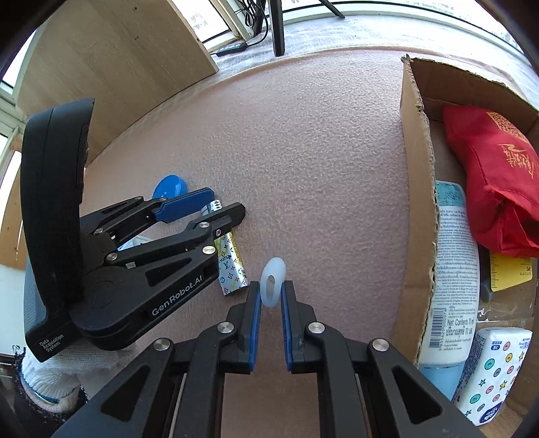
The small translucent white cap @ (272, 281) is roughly 1.3 centimetres across.
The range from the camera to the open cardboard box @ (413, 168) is 10.7 centimetres.
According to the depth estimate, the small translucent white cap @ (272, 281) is 11.6 centimetres from the camera.
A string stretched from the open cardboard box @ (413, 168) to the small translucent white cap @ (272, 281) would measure 11.5 centimetres.
